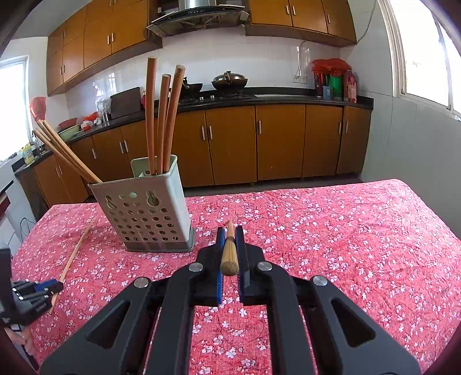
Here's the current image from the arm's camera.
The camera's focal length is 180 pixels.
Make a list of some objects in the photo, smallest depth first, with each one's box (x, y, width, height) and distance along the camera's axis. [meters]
1. grey plastic utensil holder: [89, 155, 105, 97]; 0.223 m
2. red plastic bag: [312, 58, 40, 18]; 1.247 m
3. metal pot with lid: [211, 71, 37, 20]; 1.264 m
4. black cutting board: [110, 87, 33, 32]; 1.575 m

